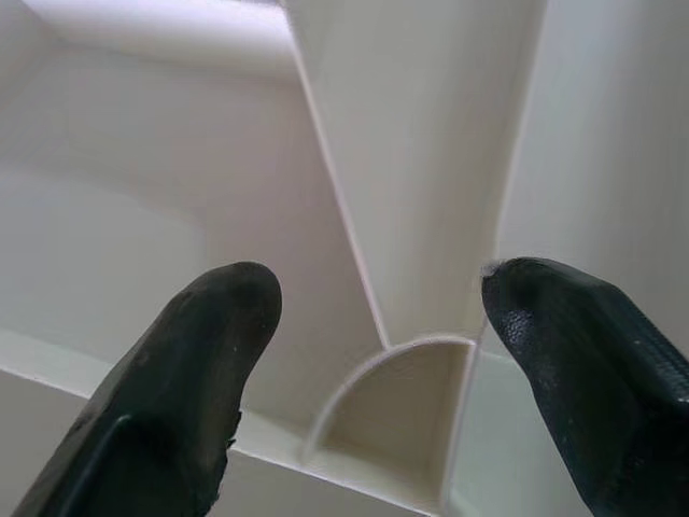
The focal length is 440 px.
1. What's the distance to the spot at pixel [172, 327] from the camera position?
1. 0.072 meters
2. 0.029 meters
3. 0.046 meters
1
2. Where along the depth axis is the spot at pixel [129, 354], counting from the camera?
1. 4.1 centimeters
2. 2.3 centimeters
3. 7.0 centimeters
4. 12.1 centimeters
3
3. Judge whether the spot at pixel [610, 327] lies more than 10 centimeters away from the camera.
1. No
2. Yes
1
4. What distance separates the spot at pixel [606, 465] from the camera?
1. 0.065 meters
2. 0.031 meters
1
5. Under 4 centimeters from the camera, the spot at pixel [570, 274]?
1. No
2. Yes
1
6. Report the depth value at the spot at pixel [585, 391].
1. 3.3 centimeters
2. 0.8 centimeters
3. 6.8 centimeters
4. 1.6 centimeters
3
